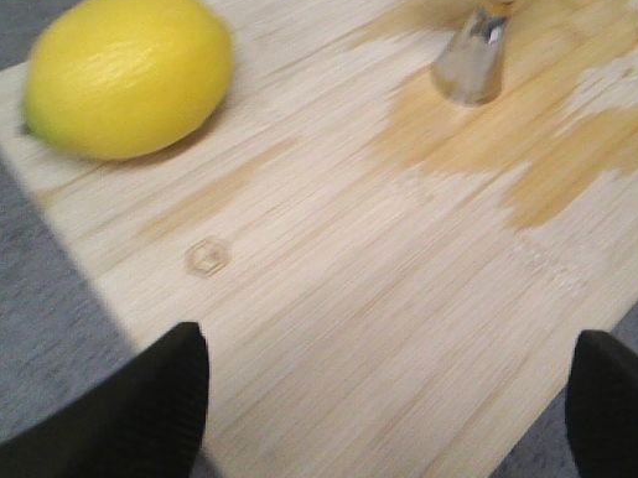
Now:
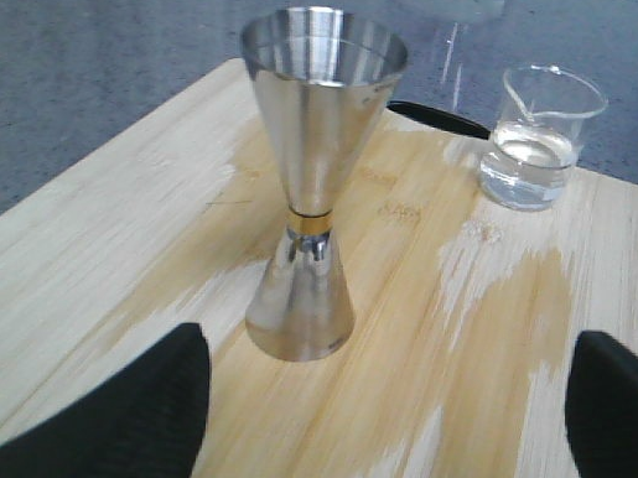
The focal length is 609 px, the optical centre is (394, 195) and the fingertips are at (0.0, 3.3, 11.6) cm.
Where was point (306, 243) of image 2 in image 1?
[486, 24]
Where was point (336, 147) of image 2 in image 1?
out of view
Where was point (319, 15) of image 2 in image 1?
out of view
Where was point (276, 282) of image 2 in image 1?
[458, 46]
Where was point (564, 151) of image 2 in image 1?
out of view
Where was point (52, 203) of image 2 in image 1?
out of view
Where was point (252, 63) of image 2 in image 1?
out of view
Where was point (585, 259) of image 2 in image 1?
out of view
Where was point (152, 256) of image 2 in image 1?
[390, 2]
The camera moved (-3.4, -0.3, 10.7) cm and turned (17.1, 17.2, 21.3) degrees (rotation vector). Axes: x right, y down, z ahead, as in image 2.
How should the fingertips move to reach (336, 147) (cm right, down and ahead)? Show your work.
Match in image 1: out of view, so can't triangulate
Estimated depth ≈ 17.0 cm
Right of the camera = (x − centre x) × depth / focal length = (336 − 394) × 17.0 / 609 = -1.6 cm
Down from the camera = (y − centre y) × depth / focal length = (147 − 195) × 17.0 / 609 = -1.3 cm
Offset = (right, down, depth) − fingertips = (-1.6, -1.3, 17.0) − (0.0, 3.3, 11.6) = (-1.6, -4.6, 5.4) cm
Between the fingers? no
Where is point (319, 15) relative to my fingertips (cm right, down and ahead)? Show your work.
Match in image 1: out of view, so can't triangulate
Estimated depth ≈ 17.4 cm
Right of the camera = (x − centre x) × depth / focal length = (319 − 394) × 17.4 / 609 = -2.1 cm
Down from the camera = (y − centre y) × depth / focal length = (15 − 195) × 17.4 / 609 = -5.1 cm
Offset = (right, down, depth) − fingertips = (-2.1, -5.1, 17.4) − (0.0, 3.3, 11.6) = (-2.1, -8.4, 5.8) cm
Between the fingers? no
